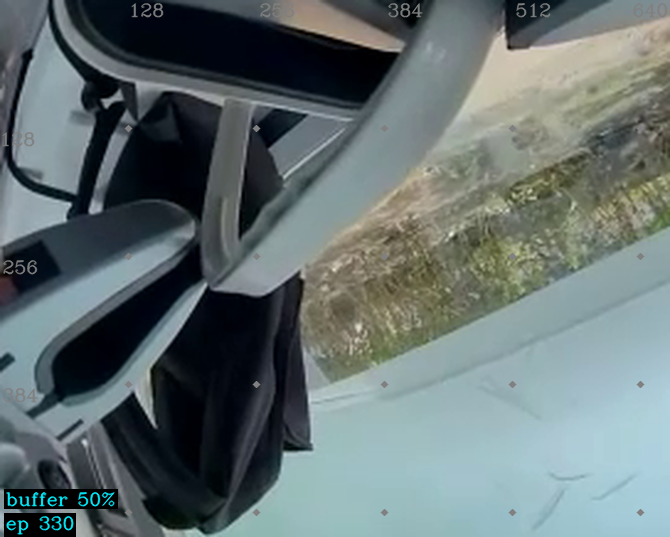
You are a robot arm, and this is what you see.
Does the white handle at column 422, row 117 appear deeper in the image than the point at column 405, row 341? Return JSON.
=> {"answer": false}
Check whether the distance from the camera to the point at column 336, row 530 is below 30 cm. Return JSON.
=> {"answer": false}
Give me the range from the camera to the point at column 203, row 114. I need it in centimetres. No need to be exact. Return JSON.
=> {"answer_cm": 43}
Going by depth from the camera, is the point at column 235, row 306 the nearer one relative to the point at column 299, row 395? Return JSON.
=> {"answer": true}
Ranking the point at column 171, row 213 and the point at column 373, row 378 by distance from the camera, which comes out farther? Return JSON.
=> {"answer": "point at column 373, row 378"}
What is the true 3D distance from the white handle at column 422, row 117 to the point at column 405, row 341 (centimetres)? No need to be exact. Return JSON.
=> {"answer_cm": 41}
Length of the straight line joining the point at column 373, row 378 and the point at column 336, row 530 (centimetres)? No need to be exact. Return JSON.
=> {"answer_cm": 29}
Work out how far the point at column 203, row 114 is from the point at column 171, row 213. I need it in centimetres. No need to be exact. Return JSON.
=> {"answer_cm": 32}
